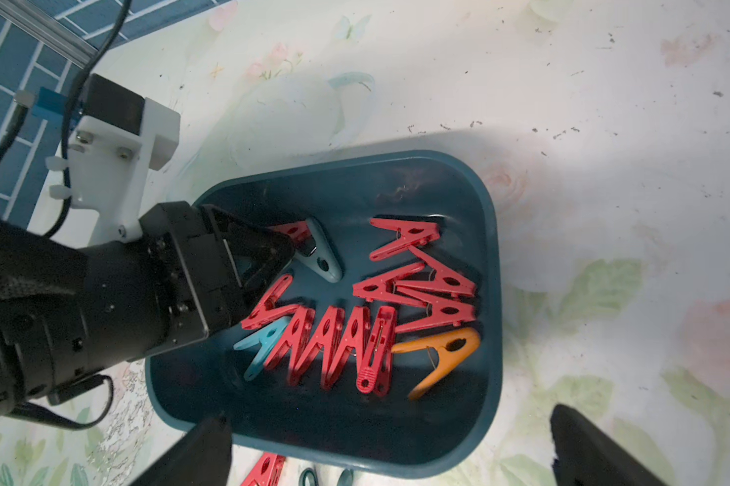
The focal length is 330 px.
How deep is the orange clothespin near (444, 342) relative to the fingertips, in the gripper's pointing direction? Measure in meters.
0.11 m.
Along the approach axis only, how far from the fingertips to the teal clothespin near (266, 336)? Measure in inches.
6 in.
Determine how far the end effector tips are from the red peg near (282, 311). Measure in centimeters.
20 cm.
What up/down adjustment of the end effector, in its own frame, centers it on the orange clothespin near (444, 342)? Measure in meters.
Down: 0.07 m.
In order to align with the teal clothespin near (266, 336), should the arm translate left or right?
Left.
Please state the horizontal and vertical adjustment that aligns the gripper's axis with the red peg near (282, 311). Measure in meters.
Left: 0.08 m / down: 0.09 m.
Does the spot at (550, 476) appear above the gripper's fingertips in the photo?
No.
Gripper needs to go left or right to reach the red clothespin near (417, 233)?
Right.
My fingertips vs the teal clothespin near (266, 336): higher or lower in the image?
Lower.
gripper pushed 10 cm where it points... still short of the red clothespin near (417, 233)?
Yes.
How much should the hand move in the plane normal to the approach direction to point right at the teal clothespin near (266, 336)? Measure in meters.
Left: 0.10 m / down: 0.10 m.
